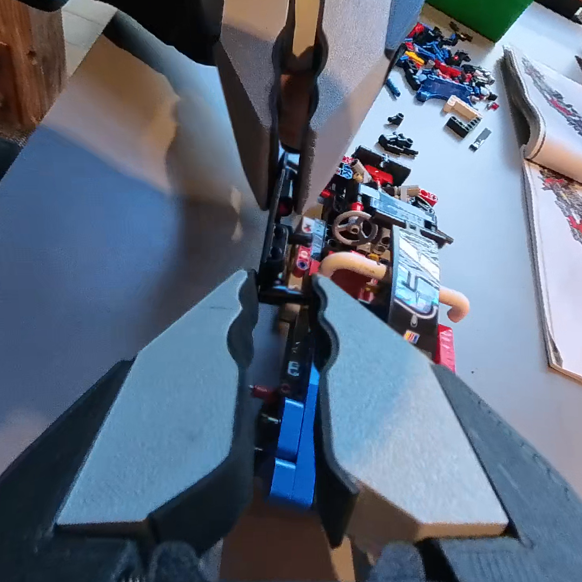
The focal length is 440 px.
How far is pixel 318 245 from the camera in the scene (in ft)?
0.771

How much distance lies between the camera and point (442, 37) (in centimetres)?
54.9

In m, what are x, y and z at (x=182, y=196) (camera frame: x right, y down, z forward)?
(-0.067, -0.055, 0.272)

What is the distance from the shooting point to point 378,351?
0.098 m

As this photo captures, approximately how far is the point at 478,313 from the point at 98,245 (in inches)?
9.81

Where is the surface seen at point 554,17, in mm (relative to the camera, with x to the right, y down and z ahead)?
(452, -462, 791)

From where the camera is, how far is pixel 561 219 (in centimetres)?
40.6

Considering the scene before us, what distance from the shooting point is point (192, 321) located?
0.107 meters

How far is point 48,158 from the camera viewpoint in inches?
9.92

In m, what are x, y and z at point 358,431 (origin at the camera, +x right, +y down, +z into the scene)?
(0.012, 0.026, 0.077)

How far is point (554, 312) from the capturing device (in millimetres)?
332

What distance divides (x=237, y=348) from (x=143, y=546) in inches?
1.99

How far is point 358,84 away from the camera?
6.19 inches

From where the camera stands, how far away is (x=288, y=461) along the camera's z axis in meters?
0.155
